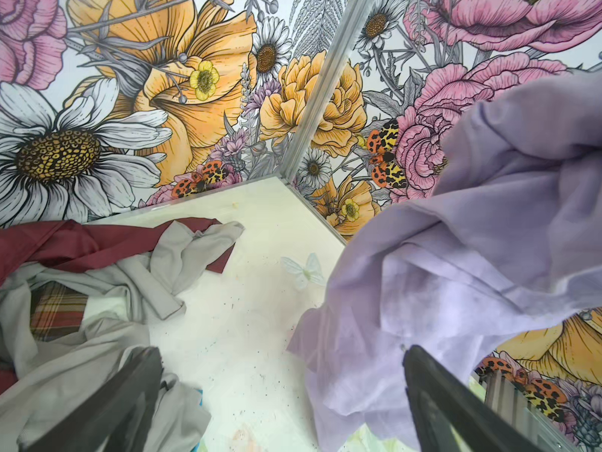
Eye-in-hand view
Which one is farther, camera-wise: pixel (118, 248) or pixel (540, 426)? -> Pixel (540, 426)
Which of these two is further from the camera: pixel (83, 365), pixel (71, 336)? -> Pixel (71, 336)
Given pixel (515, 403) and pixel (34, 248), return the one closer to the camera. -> Pixel (34, 248)
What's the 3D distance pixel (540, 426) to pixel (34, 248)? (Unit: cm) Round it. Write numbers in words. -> Ninety-seven centimetres
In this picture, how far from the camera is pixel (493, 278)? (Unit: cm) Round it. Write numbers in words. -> Eighteen centimetres
